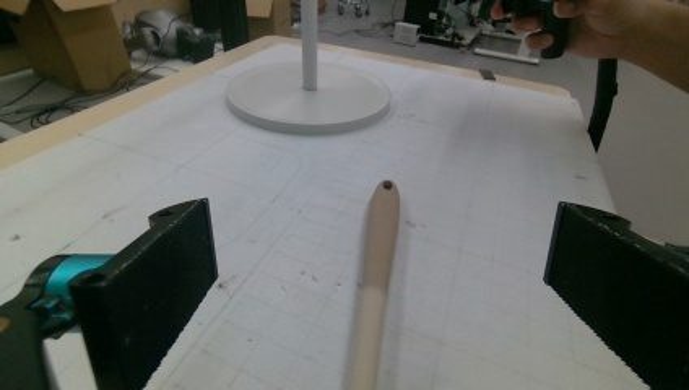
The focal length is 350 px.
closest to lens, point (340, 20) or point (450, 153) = point (450, 153)
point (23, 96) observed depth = 180.2 centimeters
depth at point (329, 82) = 47.6 centimeters
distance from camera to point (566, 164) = 36.8 centimeters
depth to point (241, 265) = 23.3 centimeters
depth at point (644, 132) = 201.3 centimeters
